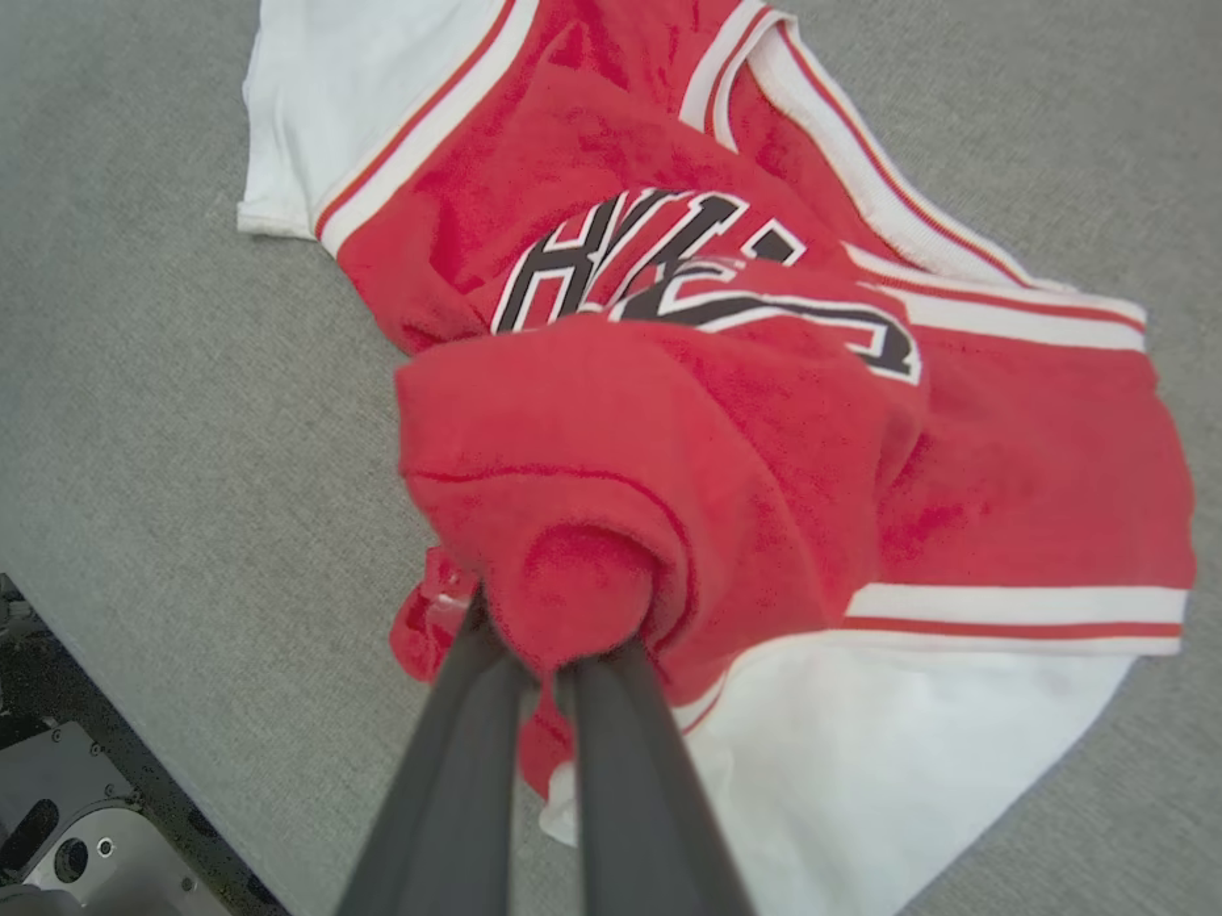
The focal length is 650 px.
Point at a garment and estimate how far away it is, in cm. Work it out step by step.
Location: (585, 214)
Opposite edges: (253, 55), (1072, 739)
Span in pixels = √((1072 - 253)² + (739 - 55)²) = 1067 px
Physical span ≈ 34.3 cm
Distance = focal length · physical span / span in pixels = 650 · 34.3 / 1067 = 20.9 cm
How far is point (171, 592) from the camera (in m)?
0.211
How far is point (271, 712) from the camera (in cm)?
19.6
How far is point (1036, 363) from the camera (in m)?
0.172
